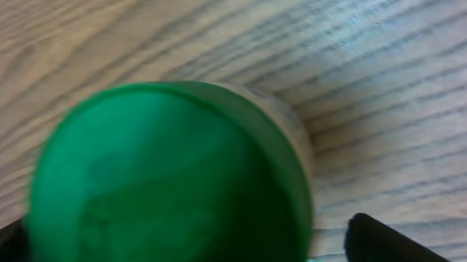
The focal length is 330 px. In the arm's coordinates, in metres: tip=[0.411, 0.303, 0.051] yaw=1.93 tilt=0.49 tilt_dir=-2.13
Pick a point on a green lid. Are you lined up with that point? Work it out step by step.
Green lid: at (171, 207)
Spot straight below the gripper: (202, 228)
Offset right in the picture ≈ 0.003 m
Offset up in the picture ≈ 0.017 m
Picture right, in the arm's axes = (cos(yaw), sin(yaw)) = (cos(1.93), sin(1.93)) = (-0.352, 0.936)
Picture up, in the arm's axes = (-sin(yaw), cos(yaw)) = (-0.936, -0.352)
Move = offset right * picture right + offset up * picture up = 0.003 * (-0.352, 0.936) + 0.017 * (-0.936, -0.352) = (-0.017, -0.003) m
Target = tip + move = (0.411, 0.303) + (-0.017, -0.003) = (0.394, 0.300) m
Length of the move = sqrt((-0.017)^2 + (-0.003)^2) = 0.017 m
Lined up (within 0.02 m)? 0.017 < 0.02, so yes
